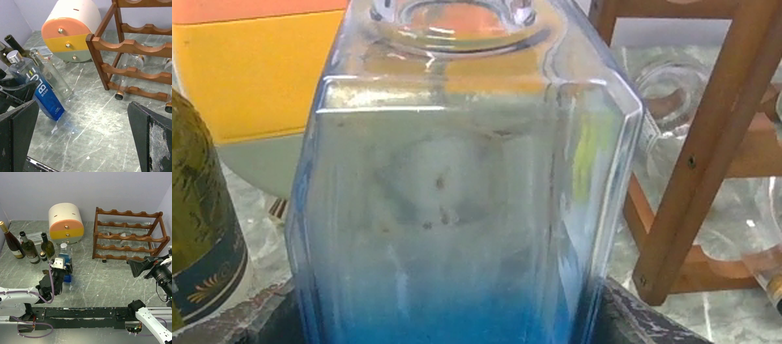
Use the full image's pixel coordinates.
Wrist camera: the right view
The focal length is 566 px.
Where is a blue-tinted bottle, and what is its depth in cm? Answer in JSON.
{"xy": [450, 214], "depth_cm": 9.2}
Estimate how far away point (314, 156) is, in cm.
8.4
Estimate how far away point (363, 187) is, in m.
0.087
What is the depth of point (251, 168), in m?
0.373
